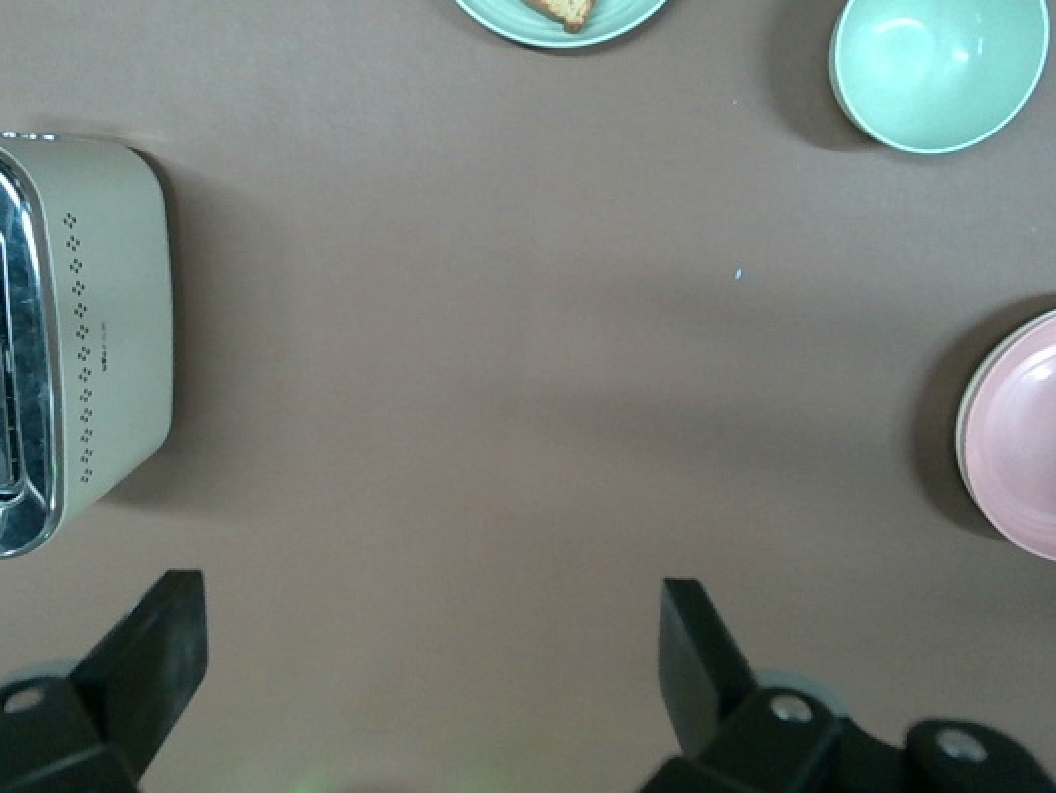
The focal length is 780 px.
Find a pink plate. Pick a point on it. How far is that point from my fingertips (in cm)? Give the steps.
Where the fingertips would meet: at (434, 619), depth ≈ 16.4 cm
Pink plate: at (1055, 429), depth ≈ 57.4 cm
Ahead = object depth - fingertip depth = 57.4 - 16.4 = 41.0 cm
Right of the fingertips ≈ 44.0 cm
Down from the fingertips ≈ 1.4 cm
Straight-line distance = sqrt(ahead^2 + right^2 + down^2) = sqrt(41.0^2 + 44.0^2 + 1.4^2) = 60.2 cm
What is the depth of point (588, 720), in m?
0.659
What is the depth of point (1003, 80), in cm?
51.1
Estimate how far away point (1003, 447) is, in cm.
57.6
